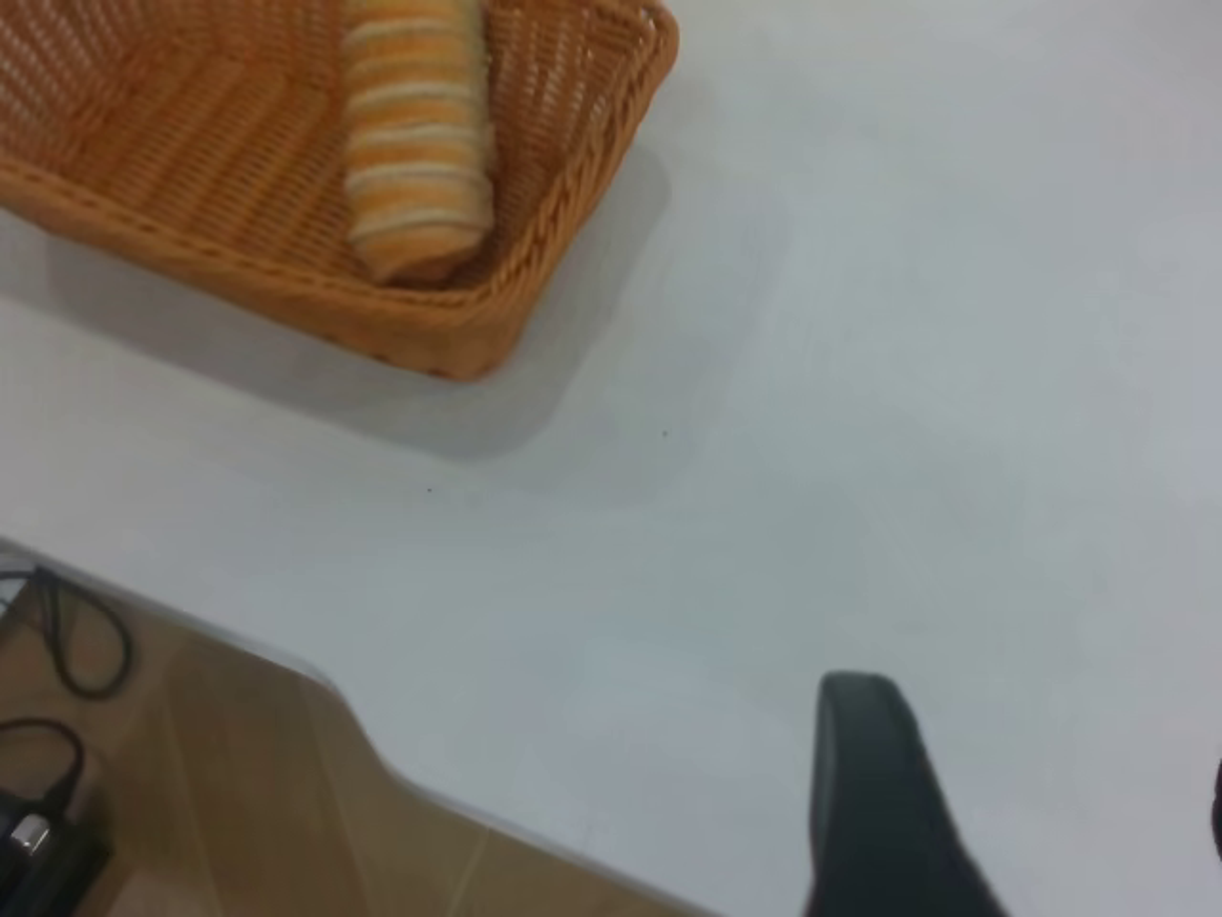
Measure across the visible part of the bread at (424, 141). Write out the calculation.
True size ≈ 6.2 cm
Endpoints: (345, 143), (492, 140)
Size in the image = √((492 - 345)² + (143 - 140)²) = 147 px
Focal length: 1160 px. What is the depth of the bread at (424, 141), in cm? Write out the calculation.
Distance = focal length × true size / size in the image = 1160 × 6.2 / 147 = 48.9 cm
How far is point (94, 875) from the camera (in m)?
1.261
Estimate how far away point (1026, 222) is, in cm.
56.2
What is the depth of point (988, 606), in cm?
45.9
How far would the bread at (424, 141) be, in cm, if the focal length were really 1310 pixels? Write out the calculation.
Distance = focal length × true size / size in the image = 1310 × 6.2 / 147 = 55.3 cm
